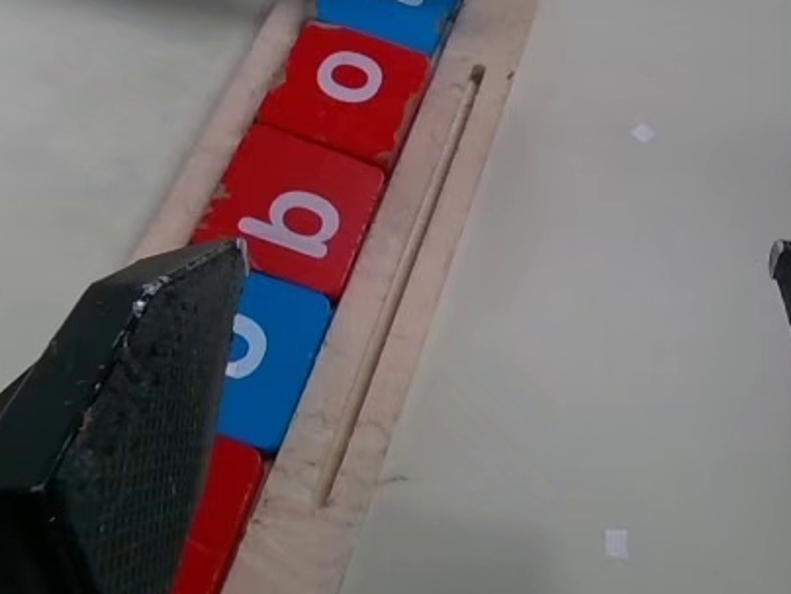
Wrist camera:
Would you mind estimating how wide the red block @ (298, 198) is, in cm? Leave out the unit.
3.1
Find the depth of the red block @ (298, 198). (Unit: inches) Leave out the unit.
6.2
